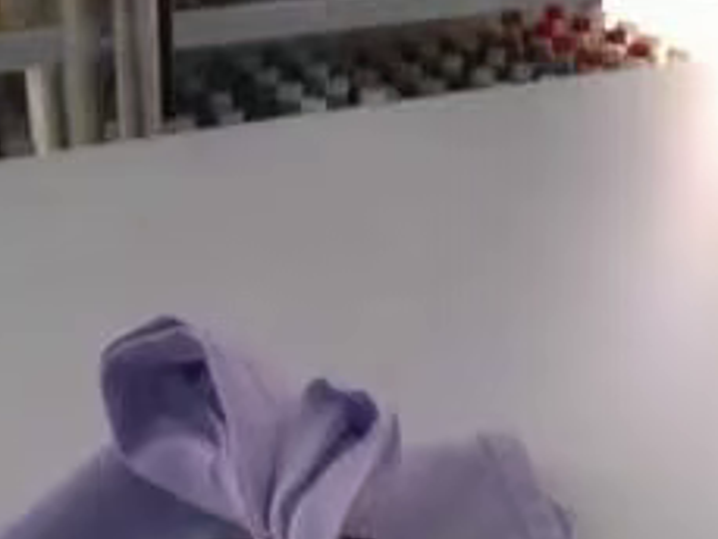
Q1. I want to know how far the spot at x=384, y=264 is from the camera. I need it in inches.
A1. 19.0in.

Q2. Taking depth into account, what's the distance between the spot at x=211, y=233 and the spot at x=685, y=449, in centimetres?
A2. 23.2cm.

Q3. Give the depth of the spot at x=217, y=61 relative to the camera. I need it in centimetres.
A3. 135.9cm.

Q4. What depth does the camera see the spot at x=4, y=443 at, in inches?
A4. 13.6in.

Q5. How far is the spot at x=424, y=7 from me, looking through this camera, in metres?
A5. 1.262m.

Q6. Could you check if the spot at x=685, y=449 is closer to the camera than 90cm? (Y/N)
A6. Y.

